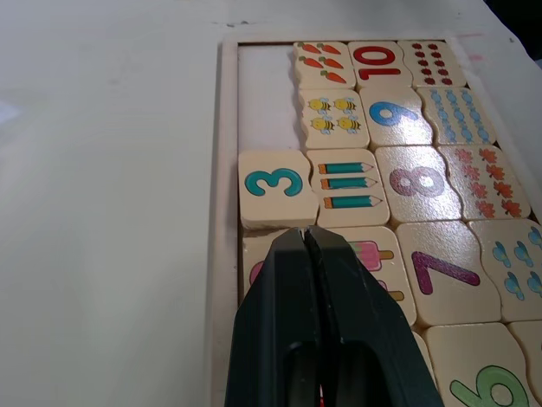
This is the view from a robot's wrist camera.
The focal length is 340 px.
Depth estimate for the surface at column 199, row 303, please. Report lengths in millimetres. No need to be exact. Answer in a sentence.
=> It's about 110 mm away.
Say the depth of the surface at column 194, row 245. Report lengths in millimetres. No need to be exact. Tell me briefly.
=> Looks like 121 mm.
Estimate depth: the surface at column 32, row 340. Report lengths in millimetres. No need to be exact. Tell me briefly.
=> 104 mm.
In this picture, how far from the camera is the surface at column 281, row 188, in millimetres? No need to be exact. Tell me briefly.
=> Looks like 128 mm.
